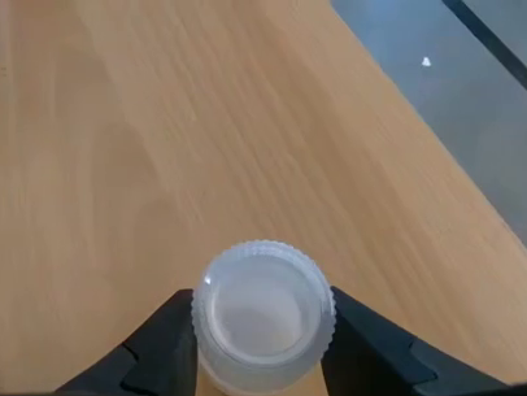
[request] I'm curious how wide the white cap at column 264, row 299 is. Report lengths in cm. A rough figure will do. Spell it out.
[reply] Three centimetres
